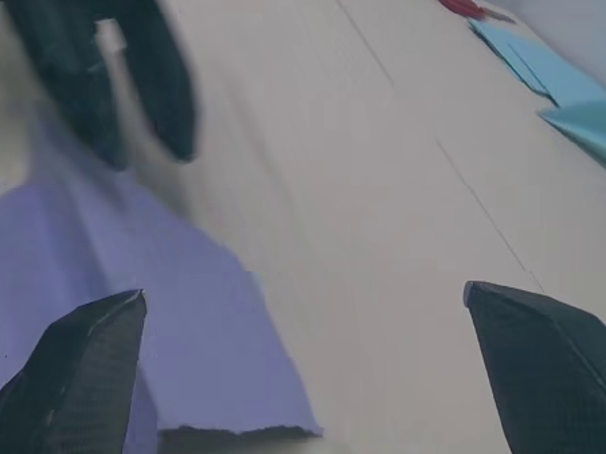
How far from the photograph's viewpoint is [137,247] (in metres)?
0.178

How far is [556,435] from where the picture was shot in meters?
0.074

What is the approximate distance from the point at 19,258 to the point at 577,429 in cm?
15.3

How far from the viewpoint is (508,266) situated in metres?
0.289

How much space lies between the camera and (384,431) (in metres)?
0.172

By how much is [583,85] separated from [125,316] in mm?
711

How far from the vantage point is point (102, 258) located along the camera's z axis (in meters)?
0.165

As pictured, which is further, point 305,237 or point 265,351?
point 305,237

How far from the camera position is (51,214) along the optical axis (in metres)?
0.172

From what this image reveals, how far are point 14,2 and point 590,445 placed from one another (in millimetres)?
190

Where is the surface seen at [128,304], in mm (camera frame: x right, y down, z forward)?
(-31, 14, 91)

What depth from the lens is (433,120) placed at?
387mm

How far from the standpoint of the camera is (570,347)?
7.2 cm

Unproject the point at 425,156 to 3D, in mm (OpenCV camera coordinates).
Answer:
(76, -44, 338)

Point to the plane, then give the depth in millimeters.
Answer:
(102, 278), 160 millimeters

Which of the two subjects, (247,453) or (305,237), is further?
(305,237)

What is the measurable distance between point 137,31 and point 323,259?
0.115 meters
